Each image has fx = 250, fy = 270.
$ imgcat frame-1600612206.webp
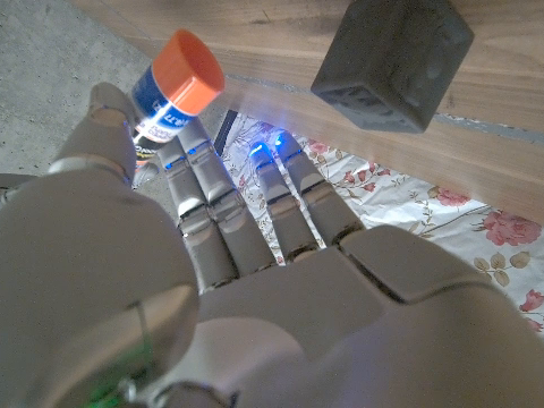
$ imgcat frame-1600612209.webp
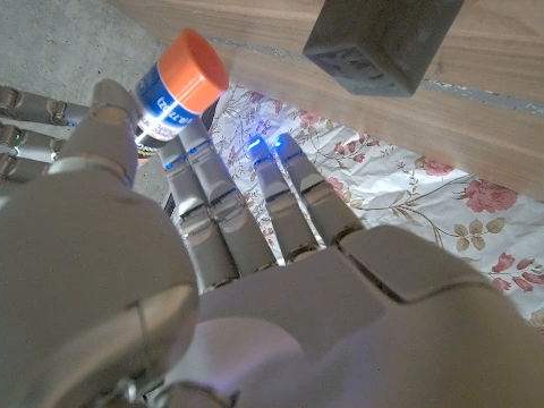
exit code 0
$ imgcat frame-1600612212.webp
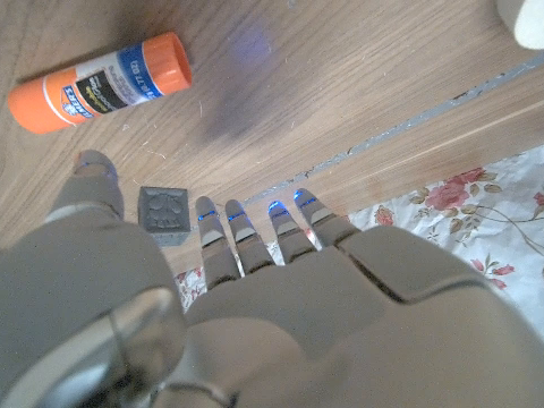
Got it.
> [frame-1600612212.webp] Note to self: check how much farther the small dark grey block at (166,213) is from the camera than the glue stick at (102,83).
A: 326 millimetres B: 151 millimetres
B: 151 millimetres
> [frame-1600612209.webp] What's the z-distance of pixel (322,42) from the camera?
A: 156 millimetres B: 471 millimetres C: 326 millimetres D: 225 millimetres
A: 156 millimetres
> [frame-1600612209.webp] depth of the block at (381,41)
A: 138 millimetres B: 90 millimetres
A: 138 millimetres
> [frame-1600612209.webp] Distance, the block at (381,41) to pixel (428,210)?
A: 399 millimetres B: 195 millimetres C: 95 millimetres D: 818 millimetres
A: 399 millimetres
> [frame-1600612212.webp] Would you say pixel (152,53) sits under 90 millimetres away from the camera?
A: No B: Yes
A: No
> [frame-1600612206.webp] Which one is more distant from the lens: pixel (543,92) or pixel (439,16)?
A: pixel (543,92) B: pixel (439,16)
A: pixel (543,92)
